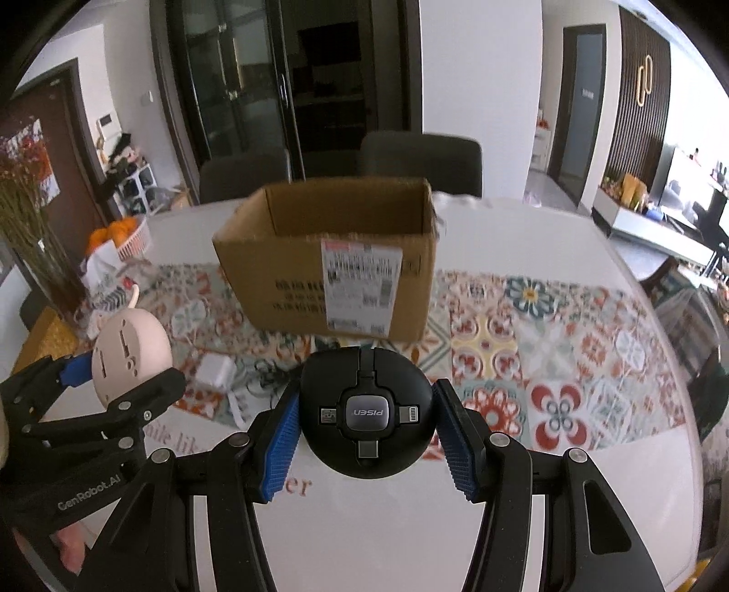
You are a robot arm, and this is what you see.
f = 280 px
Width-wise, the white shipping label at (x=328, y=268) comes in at 7.3 centimeters.
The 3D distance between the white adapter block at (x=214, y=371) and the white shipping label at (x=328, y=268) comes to 19.2 centimeters.
